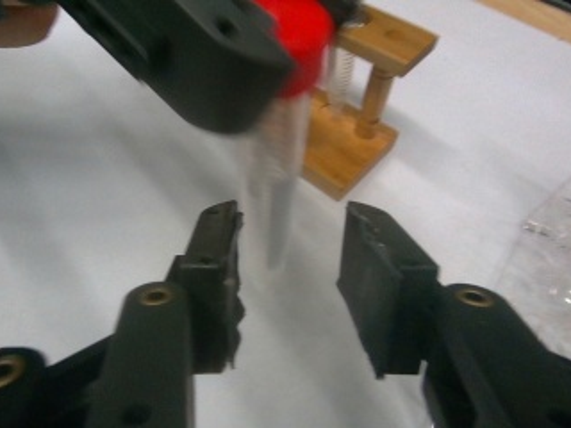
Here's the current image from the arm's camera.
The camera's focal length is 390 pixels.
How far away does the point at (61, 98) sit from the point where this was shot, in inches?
That's 11.4in.
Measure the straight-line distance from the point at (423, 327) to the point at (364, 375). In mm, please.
It comes to 128mm.
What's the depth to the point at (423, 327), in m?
It's roughly 0.080m from the lens.
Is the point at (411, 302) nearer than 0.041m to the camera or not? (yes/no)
No.
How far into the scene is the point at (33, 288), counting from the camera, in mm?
203mm or so.
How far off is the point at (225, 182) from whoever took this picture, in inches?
10.1in, roughly.
